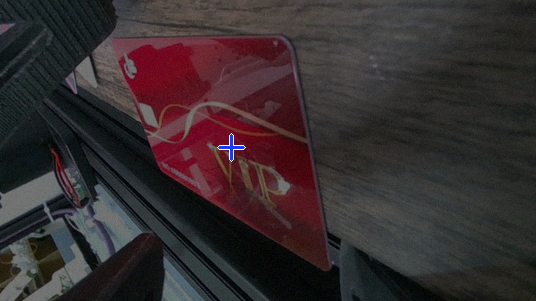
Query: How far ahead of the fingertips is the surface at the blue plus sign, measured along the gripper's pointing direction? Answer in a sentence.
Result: The surface at the blue plus sign lies ahead of the gripper tips, along the gripper axis, by 0.006 m.
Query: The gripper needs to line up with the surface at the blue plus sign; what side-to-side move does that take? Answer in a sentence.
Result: The left/right gap between the gripper fingers and the surface at the blue plus sign measures 0.005 m to the left.
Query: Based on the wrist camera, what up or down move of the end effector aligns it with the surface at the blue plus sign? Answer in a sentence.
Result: Viewed through the wrist-mounted camera, the surface at the blue plus sign is displaced vertically from the gripper's boresight by 0.030 m up.
